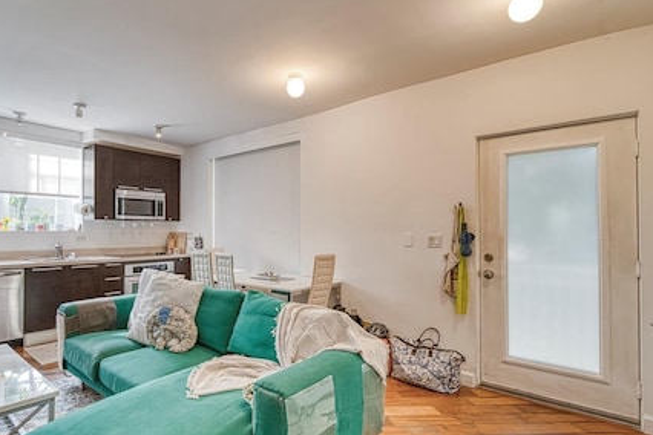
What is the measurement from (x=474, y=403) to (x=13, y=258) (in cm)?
495

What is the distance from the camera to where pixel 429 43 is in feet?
9.30

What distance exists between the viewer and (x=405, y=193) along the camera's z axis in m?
3.64

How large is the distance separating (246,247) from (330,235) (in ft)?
4.94

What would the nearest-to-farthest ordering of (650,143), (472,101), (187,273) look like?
(650,143)
(472,101)
(187,273)

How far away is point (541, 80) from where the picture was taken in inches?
122

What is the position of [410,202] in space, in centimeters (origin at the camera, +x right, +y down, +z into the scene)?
(72, -13, 361)

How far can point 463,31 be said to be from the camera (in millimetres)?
2692

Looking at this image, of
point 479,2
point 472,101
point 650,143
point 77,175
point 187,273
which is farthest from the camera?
point 187,273

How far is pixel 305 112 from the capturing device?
4.26m

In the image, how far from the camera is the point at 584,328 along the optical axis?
2992mm

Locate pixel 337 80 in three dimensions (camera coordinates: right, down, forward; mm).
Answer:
(59, -1223, 3390)

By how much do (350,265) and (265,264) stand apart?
1.38 meters

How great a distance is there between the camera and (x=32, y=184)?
4067mm

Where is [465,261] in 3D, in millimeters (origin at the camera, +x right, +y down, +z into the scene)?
(1095, 366, 3311)

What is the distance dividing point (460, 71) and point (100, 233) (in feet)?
15.6

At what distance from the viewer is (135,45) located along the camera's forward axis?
2.48 m

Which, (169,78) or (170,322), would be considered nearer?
(170,322)

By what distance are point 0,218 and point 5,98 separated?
148cm

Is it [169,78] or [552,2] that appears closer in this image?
[552,2]

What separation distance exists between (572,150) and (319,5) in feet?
6.98

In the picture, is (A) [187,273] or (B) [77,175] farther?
(A) [187,273]

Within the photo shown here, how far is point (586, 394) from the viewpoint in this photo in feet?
9.71
